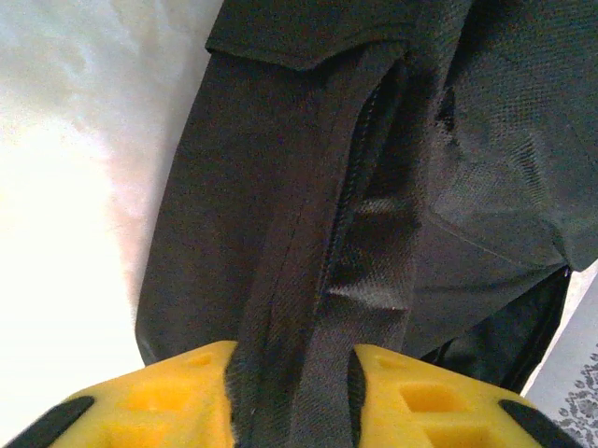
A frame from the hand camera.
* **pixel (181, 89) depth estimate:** 16 cm
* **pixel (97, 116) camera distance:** 15 cm
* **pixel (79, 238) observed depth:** 16 cm
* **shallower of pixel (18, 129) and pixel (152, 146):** pixel (18, 129)
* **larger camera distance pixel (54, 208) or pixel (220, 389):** pixel (54, 208)
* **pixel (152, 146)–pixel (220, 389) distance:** 13 cm
